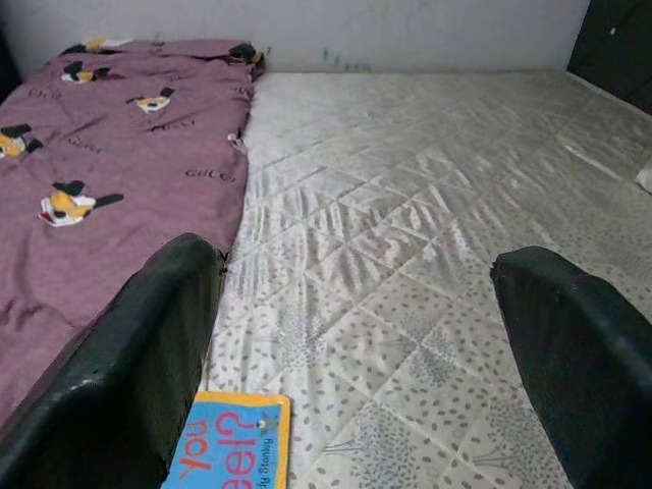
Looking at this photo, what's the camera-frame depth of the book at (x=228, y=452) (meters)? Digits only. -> 0.40
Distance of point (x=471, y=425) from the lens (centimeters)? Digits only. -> 44
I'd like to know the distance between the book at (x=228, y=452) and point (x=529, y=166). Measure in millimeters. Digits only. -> 823
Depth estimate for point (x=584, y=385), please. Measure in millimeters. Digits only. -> 70
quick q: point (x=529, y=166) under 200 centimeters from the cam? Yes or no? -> yes
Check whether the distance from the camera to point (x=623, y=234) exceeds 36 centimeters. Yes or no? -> yes
